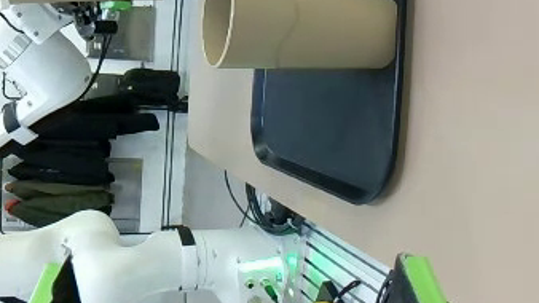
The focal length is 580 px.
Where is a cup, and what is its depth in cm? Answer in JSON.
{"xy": [268, 19], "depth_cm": 43.2}
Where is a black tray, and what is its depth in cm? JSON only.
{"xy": [324, 123], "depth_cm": 61.4}
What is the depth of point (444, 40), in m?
0.427
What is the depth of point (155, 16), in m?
4.266
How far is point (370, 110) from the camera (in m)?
0.523
